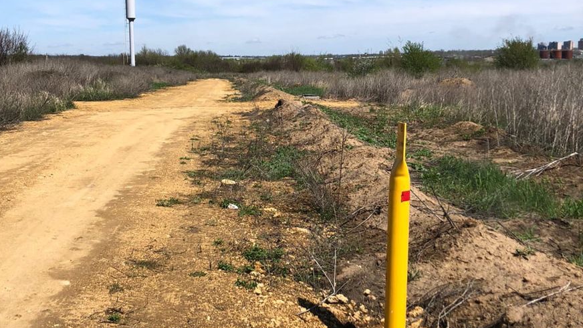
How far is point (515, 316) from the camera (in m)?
3.451
